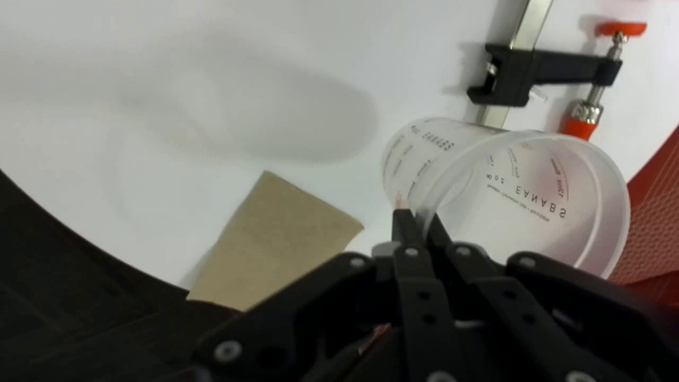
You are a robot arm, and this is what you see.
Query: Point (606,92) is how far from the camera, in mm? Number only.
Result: 315
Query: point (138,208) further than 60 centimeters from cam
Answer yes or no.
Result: no
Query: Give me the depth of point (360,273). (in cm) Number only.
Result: 11.5
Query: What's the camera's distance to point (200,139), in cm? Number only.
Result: 31.5
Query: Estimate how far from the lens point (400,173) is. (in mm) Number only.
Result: 192
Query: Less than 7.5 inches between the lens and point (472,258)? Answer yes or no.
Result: yes
